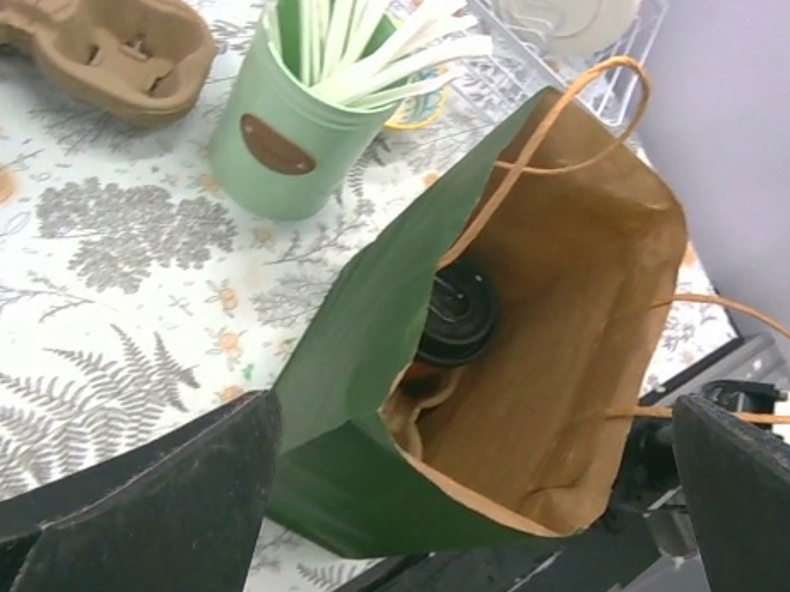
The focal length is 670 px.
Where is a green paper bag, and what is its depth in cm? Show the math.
Position in the image: (515, 459)
Opposite edges: (407, 553), (554, 92)
Span in the image = √((554 − 407)² + (553 − 92)²) = 484 px
Actual span ≈ 25.6 cm
Distance from the camera = focal length × actual span / span in the image = 670 × 25.6 / 484 = 35.4 cm
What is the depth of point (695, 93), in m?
0.826
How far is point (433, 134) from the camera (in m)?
0.669
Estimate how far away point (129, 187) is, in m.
0.490
